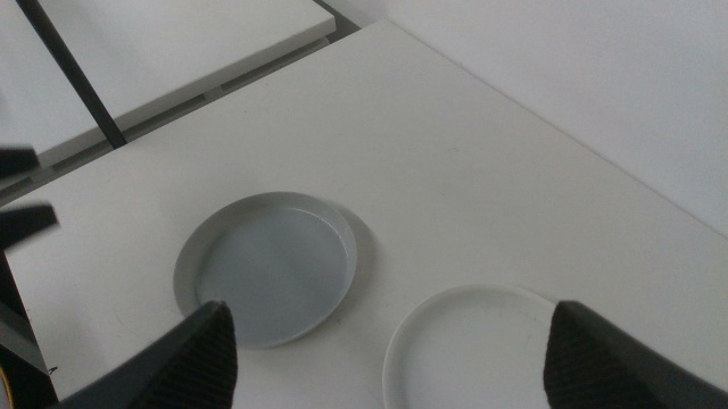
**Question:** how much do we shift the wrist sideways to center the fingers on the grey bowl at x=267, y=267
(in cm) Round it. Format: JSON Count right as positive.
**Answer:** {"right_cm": -10}

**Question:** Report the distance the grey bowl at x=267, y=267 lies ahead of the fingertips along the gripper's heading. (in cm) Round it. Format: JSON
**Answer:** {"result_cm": 37}

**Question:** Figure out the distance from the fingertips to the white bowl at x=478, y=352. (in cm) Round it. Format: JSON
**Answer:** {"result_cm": 37}

